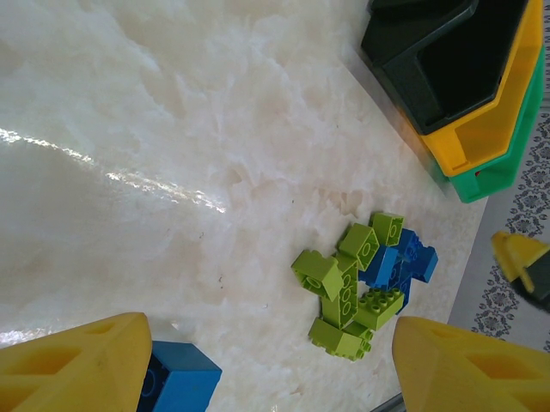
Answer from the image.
(1) For the orange-yellow bin at x=478, y=137, what's the left/right correction for the gripper? Answer in inches.
Solution: 9.8 inches right.
(2) How far ahead of your fingertips is the blue brick at x=423, y=268, counting only the way the gripper faces? Answer in inches.
Solution: About 11.4 inches along the axis.
(3) What's the horizontal offset of the blue lego at x=376, y=275 from the tool tip in this view? Answer in inches.
Solution: For the blue lego at x=376, y=275: 4.0 inches right.
(4) Given the gripper's current pointing direction, how far ahead of the fingertips is the blue lego at x=376, y=275? Answer in inches.
Solution: 7.8 inches from the fingertips.
